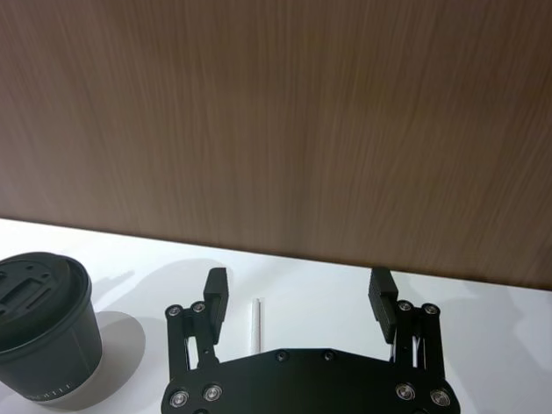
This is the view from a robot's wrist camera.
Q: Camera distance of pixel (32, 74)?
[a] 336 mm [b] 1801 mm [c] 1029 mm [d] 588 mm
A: [a]
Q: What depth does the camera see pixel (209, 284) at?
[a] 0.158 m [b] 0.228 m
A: [a]
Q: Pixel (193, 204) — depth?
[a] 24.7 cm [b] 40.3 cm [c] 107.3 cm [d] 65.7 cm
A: [b]
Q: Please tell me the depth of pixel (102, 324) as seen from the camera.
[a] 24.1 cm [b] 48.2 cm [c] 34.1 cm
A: [c]
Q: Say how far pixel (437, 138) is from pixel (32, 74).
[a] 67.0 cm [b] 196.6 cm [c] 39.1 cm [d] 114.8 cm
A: [c]
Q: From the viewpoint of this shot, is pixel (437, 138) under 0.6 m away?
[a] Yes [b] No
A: [a]
